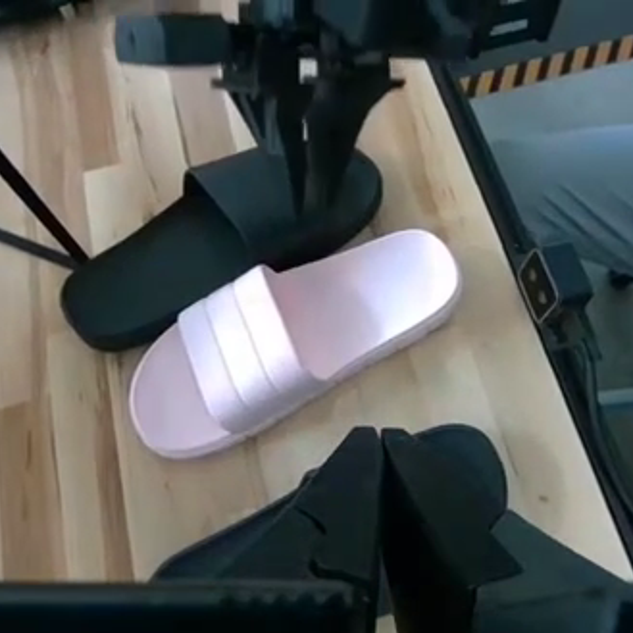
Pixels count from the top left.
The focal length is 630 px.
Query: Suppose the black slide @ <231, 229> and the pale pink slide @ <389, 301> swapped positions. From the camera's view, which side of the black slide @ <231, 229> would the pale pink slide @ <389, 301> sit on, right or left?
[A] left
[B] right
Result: A
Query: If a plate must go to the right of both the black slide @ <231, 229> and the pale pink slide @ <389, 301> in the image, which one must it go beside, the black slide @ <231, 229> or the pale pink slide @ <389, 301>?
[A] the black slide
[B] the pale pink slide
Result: B
